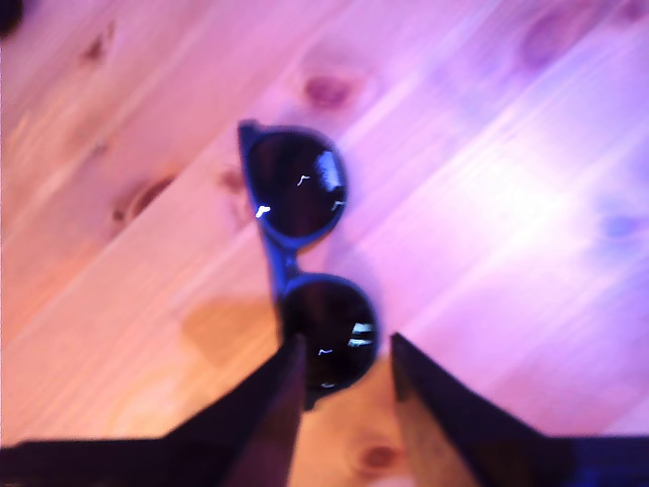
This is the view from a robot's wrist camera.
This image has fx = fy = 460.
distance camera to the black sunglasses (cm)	21.6
